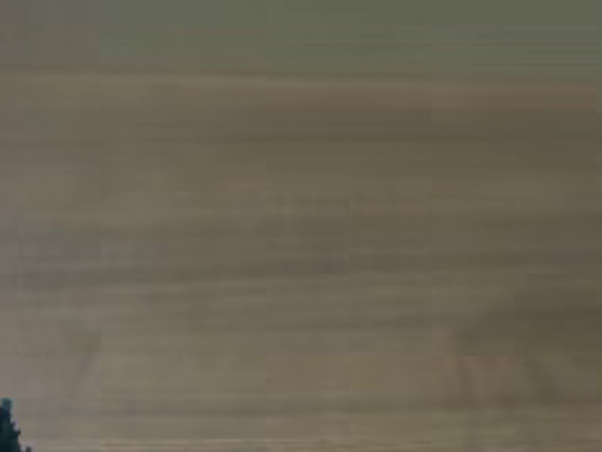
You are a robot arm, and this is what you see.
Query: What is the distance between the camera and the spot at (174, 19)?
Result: 0.601 meters
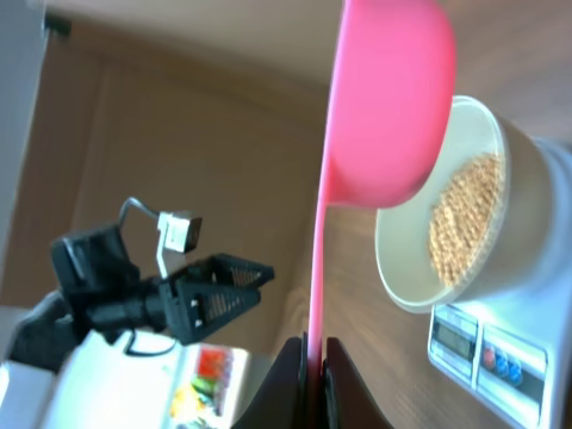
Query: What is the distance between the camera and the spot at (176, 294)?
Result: 0.397 meters
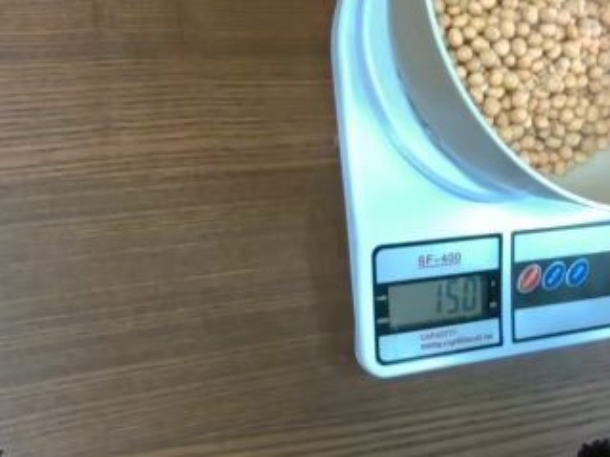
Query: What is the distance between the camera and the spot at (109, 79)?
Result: 0.267 meters
